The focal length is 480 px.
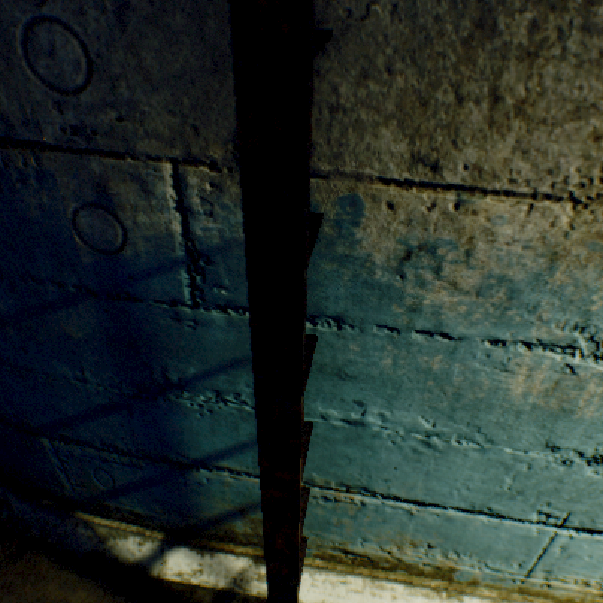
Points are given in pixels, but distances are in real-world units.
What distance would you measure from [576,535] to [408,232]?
110 cm

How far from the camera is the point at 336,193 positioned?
84cm

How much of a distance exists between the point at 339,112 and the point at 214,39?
22 cm

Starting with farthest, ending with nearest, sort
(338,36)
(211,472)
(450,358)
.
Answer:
(211,472)
(450,358)
(338,36)

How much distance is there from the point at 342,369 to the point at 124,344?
53cm

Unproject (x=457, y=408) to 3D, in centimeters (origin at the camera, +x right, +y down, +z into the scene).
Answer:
(37, 25, 112)

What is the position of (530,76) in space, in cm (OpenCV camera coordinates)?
(34, -33, 67)

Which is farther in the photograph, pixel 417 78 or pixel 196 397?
pixel 196 397

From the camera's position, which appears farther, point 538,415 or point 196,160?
point 538,415

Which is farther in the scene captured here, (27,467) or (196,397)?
(27,467)

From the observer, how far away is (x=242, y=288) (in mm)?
1019

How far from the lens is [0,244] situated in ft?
3.56

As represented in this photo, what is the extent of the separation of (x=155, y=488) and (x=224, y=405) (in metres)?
0.54

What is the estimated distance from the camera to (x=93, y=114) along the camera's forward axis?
0.84 metres

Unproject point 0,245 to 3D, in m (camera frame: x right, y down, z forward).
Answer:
(-0.66, -0.13, 1.09)

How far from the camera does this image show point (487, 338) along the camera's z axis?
0.98 metres

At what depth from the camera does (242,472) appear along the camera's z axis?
1.46 metres

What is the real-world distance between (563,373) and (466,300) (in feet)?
0.95

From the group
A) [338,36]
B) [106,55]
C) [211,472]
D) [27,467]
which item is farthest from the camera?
[27,467]

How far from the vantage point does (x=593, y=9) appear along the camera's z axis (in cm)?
60

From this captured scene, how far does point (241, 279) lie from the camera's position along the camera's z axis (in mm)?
1006

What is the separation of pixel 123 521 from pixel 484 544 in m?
1.25

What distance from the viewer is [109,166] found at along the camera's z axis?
898 millimetres
